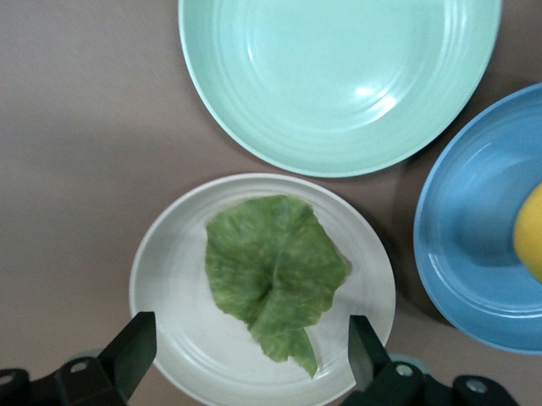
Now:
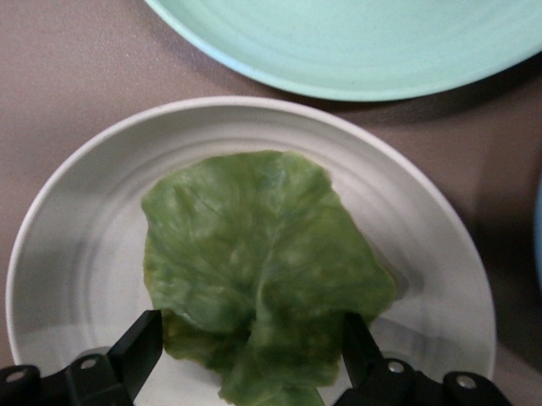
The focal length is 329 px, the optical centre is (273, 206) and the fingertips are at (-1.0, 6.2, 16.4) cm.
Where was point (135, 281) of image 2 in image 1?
[197, 269]
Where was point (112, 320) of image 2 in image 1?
[181, 292]
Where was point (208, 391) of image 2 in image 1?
[242, 334]
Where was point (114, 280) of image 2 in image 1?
[185, 269]
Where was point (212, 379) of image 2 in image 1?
[244, 326]
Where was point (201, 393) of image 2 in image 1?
[237, 335]
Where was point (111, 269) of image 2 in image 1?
[184, 262]
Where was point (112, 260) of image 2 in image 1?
[185, 257]
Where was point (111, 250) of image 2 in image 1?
[184, 251]
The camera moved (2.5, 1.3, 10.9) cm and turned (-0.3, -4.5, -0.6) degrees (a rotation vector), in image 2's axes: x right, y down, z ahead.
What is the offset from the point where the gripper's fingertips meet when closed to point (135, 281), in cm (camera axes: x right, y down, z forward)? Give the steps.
In image 1: (197, 269)
Lens distortion: small
With the camera's turn undone = (197, 269) rotated by (0.3, 4.5, 0.6) degrees = (223, 266)
Disparity in x = 223 - 135 = 88 px
Pixels from centre = 223 - 273 = -50 px
Depth = (focal length * move right - pixels from centre * move ahead) / disparity = (329 * 2.5 - (-50) * 10.9) / 88 = (822.5 - (-545)) / 88 = 1367.5 / 88 = 15.5 cm
Right of the camera = (x - centre x) * depth / focal length = (135 - 273) * 15.5 / 329 = -6.5 cm
Down from the camera = (y - centre y) * depth / focal length = (281 - 206) * 15.5 / 329 = 3.5 cm
From the fingertips = (right, down, depth) - fingertips = (-6.5, 3.5, 15.5) - (-1.0, 6.2, 16.4) = (-5.5, -2.7, -0.9) cm
Would closing now pinch that exact spot? no
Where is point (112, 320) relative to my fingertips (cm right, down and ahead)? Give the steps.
In image 1: (181, 292)
Lens distortion: small
With the camera's turn undone = (181, 292) rotated by (0.3, 4.5, 0.6) degrees = (208, 288)
Disparity in x = 208 - 112 = 96 px
Pixels from centre = 208 - 273 = -65 px
Depth = (focal length * move right - pixels from centre * move ahead) / disparity = (329 * 2.5 - (-65) * 10.9) / 96 = (822.5 - (-708.5)) / 96 = 1531 / 96 = 15.9 cm
Right of the camera = (x - centre x) * depth / focal length = (112 - 273) * 15.9 / 329 = -7.8 cm
Down from the camera = (y - centre y) * depth / focal length = (320 - 206) * 15.9 / 329 = 5.5 cm
From the fingertips = (right, down, depth) - fingertips = (-7.8, 5.5, 15.9) - (-1.0, 6.2, 16.4) = (-6.8, -0.7, -0.5) cm
Would closing now pinch that exact spot? no
